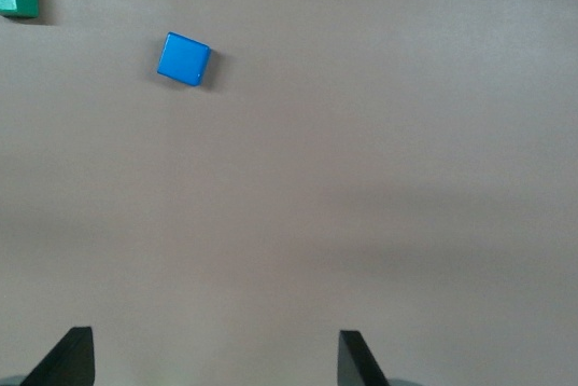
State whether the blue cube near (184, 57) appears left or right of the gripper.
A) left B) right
A
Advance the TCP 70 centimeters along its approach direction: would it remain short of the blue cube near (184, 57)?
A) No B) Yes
A
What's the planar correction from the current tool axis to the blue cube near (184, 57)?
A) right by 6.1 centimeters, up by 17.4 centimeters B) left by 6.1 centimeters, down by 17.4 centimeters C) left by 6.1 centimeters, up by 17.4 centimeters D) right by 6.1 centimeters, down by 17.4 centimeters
C
